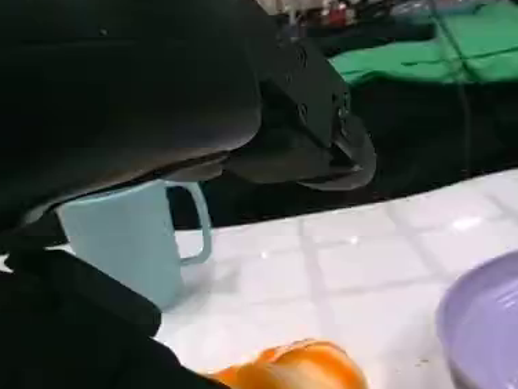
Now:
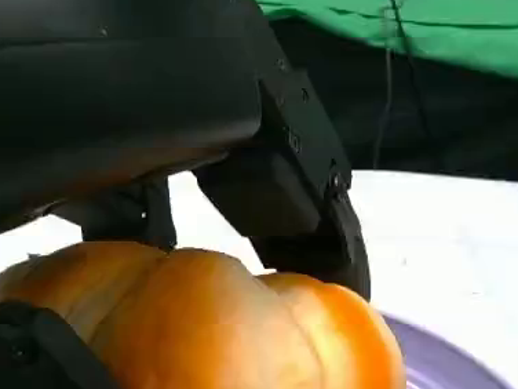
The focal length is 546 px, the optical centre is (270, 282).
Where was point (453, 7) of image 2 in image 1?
[491, 39]
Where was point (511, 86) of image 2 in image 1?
out of view
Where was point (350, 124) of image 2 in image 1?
[440, 151]
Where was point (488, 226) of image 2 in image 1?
out of view
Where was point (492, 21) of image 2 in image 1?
out of view
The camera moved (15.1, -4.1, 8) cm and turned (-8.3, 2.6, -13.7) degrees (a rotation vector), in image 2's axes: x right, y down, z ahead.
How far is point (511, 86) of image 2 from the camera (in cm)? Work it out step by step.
Same point in image 1: out of view, so can't triangulate
Depth by eye ≈ 60.8 cm
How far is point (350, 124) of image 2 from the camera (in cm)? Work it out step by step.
Same point in image 1: (440, 151)
Lens distortion: small
Corrected for the turn = (440, 151) rotated by (8.3, -2.6, 13.7) degrees = (456, 110)
Disparity in x = 456 − 350 = 106 px
Pixels from centre = 456 − 270 = 186 px
Depth = (focal length × move right − pixels from centre × move ahead) / disparity = (546 × 15.1 − 186 × 8) / 106 = (8244.6 − 1488) / 106 = 6756.6 / 106 = 63.7 cm
